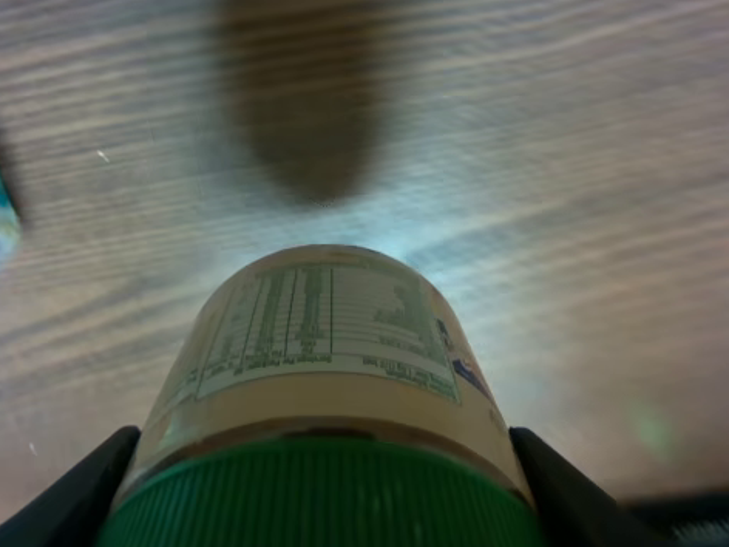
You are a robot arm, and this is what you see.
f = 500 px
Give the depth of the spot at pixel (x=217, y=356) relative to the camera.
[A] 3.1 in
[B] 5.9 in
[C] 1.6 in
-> [A] 3.1 in
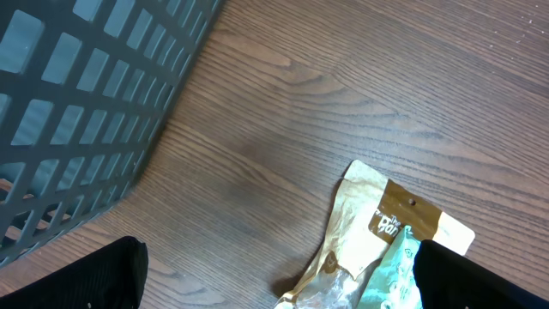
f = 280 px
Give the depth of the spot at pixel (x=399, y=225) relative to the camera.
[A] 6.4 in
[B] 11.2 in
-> [B] 11.2 in
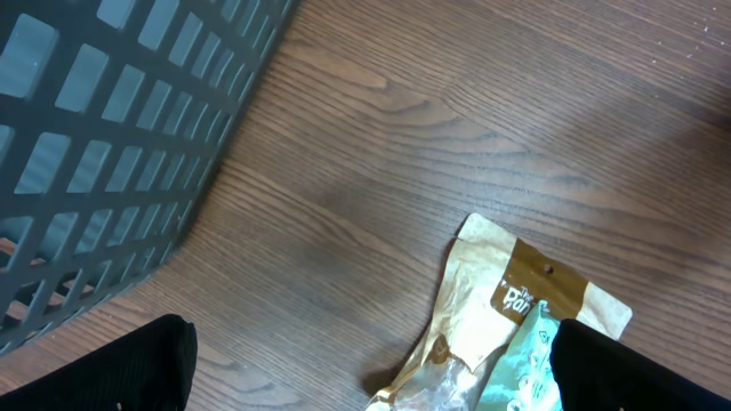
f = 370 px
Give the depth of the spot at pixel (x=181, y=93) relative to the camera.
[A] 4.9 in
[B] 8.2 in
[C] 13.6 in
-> [B] 8.2 in
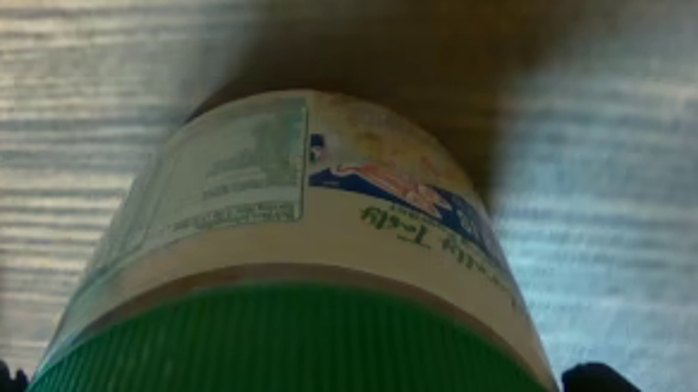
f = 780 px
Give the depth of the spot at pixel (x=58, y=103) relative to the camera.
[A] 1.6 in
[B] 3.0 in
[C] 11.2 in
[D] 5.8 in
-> [D] 5.8 in
